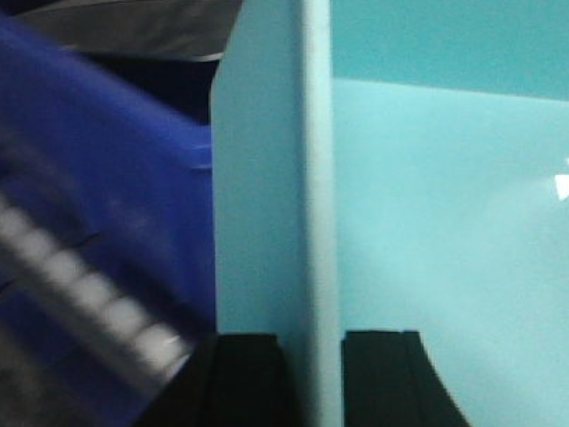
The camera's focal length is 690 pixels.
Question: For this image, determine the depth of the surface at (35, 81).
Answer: As far as I can tell, the surface at (35, 81) is 18.1 inches from the camera.

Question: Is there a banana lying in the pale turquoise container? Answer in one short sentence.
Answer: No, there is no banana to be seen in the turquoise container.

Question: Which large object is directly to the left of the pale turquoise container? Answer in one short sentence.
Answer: A dark blue bin is to the left of the pale turquoise container.

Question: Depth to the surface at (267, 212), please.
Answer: Seen from the camera, the surface at (267, 212) lies at a depth of 5.1 inches.

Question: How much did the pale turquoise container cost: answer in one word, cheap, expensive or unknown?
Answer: Unknown

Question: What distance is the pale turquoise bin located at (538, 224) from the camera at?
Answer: The distance from the camera to the pale turquoise bin located at (538, 224) is 8.7 inches.

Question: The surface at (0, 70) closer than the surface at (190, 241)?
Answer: No.

